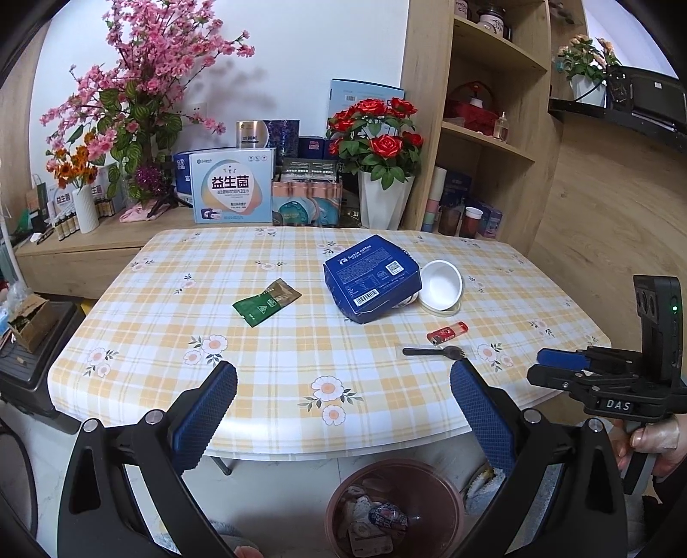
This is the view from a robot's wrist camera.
Query: In this image, would the blue box at (373, 276) be right or left of the green sachet?
Result: right
Query: Is the blue box at (373, 276) less wide than 30cm? Reply YES or NO.
Result: YES
